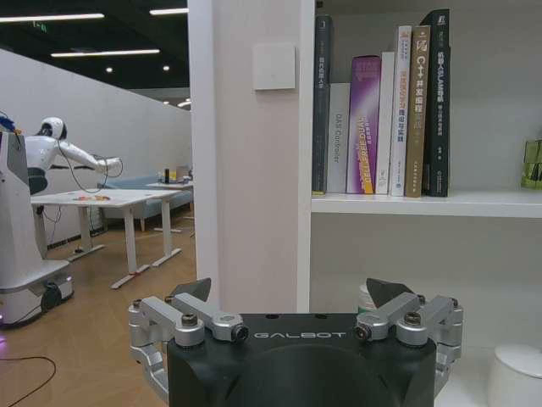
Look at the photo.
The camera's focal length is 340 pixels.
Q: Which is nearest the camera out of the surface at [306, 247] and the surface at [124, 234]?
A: surface at [306, 247]
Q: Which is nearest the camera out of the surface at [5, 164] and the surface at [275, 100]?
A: surface at [275, 100]
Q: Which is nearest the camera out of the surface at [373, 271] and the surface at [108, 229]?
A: surface at [373, 271]
